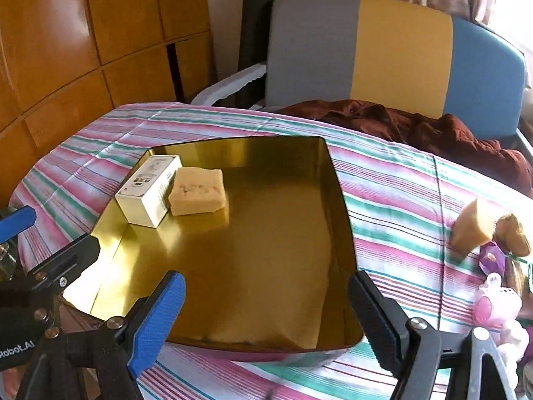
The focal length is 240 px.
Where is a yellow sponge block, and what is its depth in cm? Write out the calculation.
Pixel: (198, 191)
Edge pixels: (170, 192), (224, 187)
Size in pixels = sqrt((224 - 170)^2 + (192 - 187)^2) = 54 px
Actual size ≈ 7.1 cm
Distance from the camera = focal length * actual size / size in pixels = 240 * 7.1 / 54 = 31.6 cm
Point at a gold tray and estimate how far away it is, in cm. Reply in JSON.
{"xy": [334, 181], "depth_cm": 26.6}
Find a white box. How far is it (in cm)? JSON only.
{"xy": [149, 189], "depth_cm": 27.4}
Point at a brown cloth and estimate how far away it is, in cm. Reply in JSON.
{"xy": [422, 130], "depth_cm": 63.0}
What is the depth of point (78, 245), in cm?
10.5
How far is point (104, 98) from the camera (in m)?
0.773
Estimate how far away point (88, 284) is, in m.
0.210
